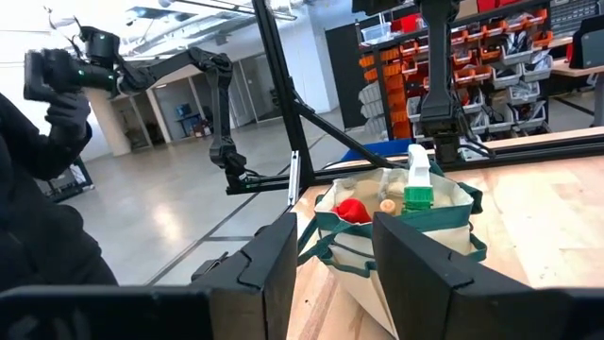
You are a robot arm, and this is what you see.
Along the approach direction, how far must the gripper still advance to reach the red glove?
(a) 10.4 centimetres
(b) 21.1 centimetres
-> (b)
side-to-side offset of the red glove from fingertips
(a) right: 4.3 centimetres
(b) left: 4.3 centimetres
-> (a)
